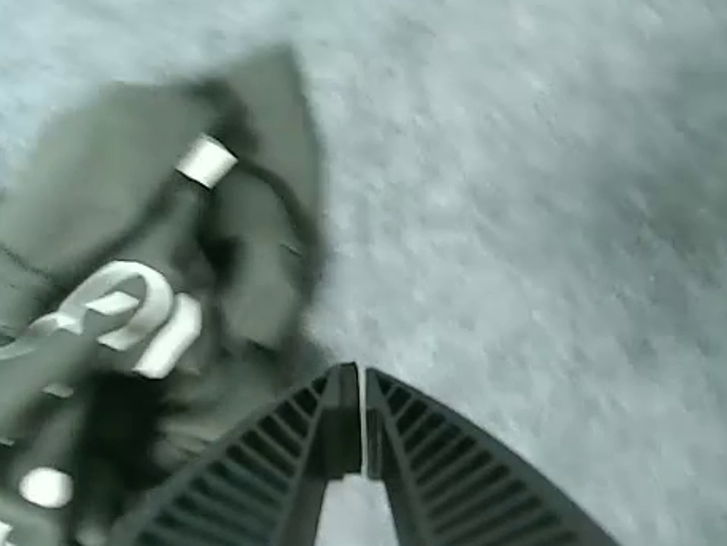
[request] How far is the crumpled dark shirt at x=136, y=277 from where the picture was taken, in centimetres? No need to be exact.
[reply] ~21 cm
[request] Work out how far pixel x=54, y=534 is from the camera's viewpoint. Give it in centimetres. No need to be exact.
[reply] ~21 cm
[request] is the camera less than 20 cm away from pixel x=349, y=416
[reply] yes
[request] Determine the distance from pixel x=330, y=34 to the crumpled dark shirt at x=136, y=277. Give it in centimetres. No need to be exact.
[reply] ~11 cm
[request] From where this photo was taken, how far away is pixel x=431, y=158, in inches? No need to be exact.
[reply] ~9 in
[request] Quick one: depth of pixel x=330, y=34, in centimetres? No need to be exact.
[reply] ~25 cm
